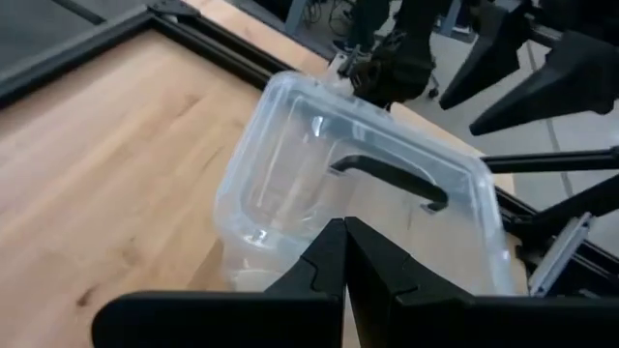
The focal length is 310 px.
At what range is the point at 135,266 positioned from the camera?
305 mm

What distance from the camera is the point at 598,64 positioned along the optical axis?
0.567 ft

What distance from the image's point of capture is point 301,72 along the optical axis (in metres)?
0.568

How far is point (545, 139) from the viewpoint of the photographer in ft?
8.614

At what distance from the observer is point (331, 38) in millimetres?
2226

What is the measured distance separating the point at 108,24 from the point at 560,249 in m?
0.757

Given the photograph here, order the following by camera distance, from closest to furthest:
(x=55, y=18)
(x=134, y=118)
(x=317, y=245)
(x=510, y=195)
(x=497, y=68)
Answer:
(x=317, y=245)
(x=497, y=68)
(x=134, y=118)
(x=510, y=195)
(x=55, y=18)

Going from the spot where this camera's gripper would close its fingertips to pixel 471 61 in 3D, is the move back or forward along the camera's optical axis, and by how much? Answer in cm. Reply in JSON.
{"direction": "forward", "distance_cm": 12.4}

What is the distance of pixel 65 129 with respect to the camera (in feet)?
1.164

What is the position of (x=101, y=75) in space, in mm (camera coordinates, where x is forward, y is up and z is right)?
(413, 134, -280)

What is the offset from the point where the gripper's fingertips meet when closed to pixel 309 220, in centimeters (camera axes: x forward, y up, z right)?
(29.7, -3.8, -1.2)

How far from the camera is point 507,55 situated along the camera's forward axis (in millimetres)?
236

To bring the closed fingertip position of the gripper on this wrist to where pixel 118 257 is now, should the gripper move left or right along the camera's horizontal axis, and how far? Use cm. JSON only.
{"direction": "left", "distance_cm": 19.9}

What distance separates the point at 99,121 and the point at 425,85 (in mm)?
417

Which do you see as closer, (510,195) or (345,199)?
(345,199)

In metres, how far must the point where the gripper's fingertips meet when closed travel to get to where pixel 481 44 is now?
0.204

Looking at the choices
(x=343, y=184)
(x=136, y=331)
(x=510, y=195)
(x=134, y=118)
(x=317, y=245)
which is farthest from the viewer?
(x=510, y=195)

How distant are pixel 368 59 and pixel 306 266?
0.435 m

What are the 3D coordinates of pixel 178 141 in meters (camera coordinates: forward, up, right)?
(0.403, 0.045, -0.171)

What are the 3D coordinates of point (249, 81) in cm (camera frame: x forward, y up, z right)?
(51.3, 15.6, -10.2)

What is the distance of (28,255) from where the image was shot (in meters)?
0.278

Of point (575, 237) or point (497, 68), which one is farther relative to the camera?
point (575, 237)

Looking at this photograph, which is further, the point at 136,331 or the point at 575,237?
the point at 575,237

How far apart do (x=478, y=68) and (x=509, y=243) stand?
42.3 cm

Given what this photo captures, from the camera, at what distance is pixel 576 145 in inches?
108.35

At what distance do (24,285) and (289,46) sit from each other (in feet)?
1.740

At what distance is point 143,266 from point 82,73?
0.277m
